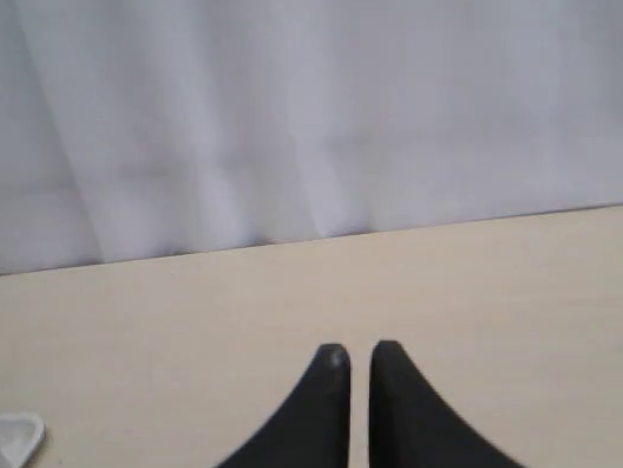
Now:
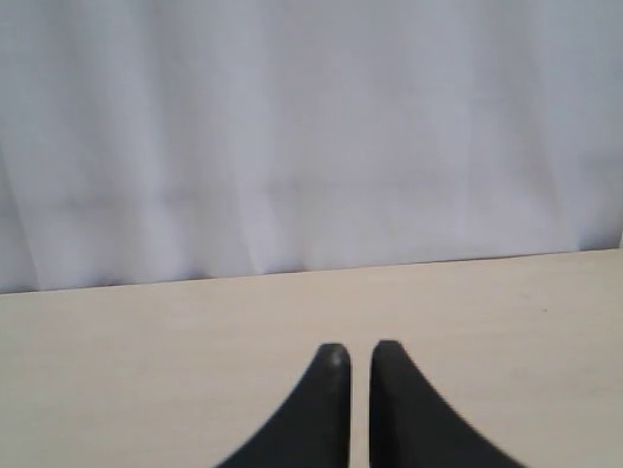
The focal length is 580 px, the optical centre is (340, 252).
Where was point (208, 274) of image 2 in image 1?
[270, 240]
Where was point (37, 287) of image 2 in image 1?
[101, 259]
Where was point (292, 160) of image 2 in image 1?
[352, 112]
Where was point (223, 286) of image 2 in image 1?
[286, 252]
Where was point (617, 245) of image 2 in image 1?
out of view
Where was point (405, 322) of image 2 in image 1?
[485, 288]
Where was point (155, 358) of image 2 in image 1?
[217, 334]
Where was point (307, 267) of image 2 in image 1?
[374, 228]
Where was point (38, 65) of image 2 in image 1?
[79, 27]
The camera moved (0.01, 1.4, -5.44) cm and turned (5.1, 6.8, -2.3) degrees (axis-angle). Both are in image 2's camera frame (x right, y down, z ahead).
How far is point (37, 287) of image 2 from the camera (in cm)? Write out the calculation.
Match in image 1: (101, 259)
Lens distortion: small
With the camera's turn undone = (101, 259) rotated by (-5.1, -6.8, 2.3) degrees = (13, 301)
Parallax in x = 13 - 37 = -24 px
Pixels from centre = 13 - 340 = -327 px
Depth = (focal length * move right - pixels from centre * move ahead) / parallax = (580 * 0.01 - (-327) * (-5.44)) / (-24) = (5.8 - 1778.88) / (-24) = -1773.08 / (-24) = 73.9 cm
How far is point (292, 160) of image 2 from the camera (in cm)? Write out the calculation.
Match in image 1: (352, 112)
Lens distortion: small
With the camera's turn undone = (352, 112) rotated by (-5.1, -6.8, 2.3) degrees = (288, 164)
Parallax in x = 288 - 292 = -4 px, too small to triangulate
Estimated depth ~ 66.9 cm
